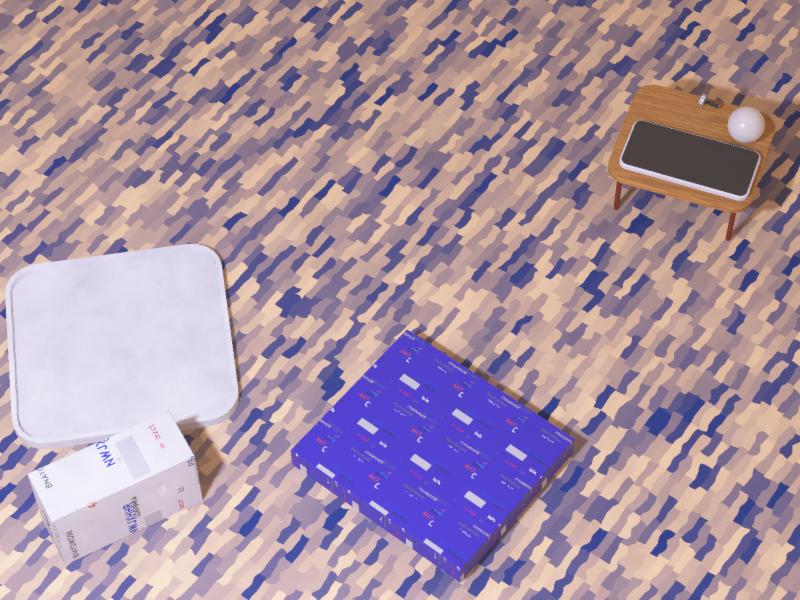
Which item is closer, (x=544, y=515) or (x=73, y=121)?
(x=544, y=515)

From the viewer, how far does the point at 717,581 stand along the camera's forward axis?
6.841ft

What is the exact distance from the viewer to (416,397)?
218.3 centimetres

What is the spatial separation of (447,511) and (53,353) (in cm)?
49.9

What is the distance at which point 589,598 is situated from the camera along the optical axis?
207.5 centimetres

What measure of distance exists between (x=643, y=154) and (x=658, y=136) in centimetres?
3.3

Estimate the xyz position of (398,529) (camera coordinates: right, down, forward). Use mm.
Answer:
(-2, 243, 2098)

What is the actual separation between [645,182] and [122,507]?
71.2 centimetres

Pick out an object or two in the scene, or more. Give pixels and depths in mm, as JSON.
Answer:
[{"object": "box", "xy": [116, 487], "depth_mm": 2047}, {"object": "phone", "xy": [690, 160], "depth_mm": 2307}]

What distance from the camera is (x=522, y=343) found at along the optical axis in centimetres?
226.1

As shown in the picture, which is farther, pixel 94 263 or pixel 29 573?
pixel 94 263

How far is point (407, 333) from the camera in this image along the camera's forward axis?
2232mm

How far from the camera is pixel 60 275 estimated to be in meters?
2.319

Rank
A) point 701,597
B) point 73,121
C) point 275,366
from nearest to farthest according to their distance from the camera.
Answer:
1. point 701,597
2. point 275,366
3. point 73,121

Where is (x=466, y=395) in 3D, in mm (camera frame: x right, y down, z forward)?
(73, 105, 2184)

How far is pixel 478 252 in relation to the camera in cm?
233.7

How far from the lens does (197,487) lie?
6.953ft

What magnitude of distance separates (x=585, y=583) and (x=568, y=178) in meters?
0.545
